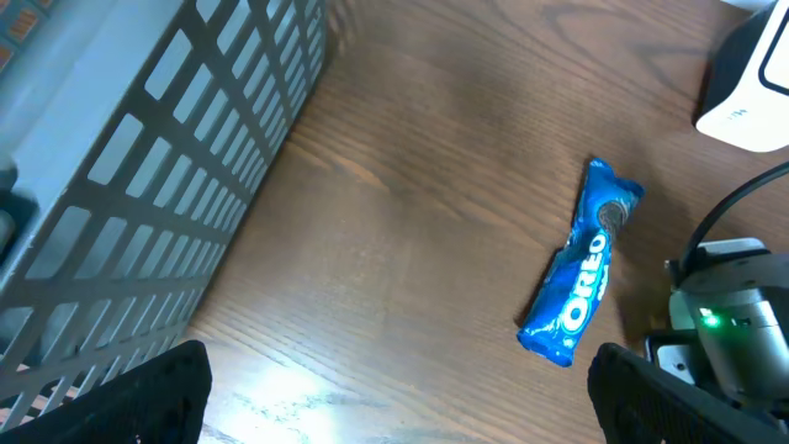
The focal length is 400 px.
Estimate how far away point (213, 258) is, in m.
0.329
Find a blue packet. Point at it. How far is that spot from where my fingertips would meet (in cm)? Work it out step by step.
Where the fingertips would meet: at (393, 364), depth ≈ 9.5 cm
Blue packet: at (571, 291), depth ≈ 34.3 cm
Ahead = object depth - fingertip depth = 34.3 - 9.5 = 24.8 cm
Right of the fingertips ≈ 15.1 cm
Down from the fingertips ≈ 2.5 cm
Distance = sqrt(ahead^2 + right^2 + down^2) = sqrt(24.8^2 + 15.1^2 + 2.5^2) = 29.1 cm
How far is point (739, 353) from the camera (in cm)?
19.4
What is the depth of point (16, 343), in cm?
14.4
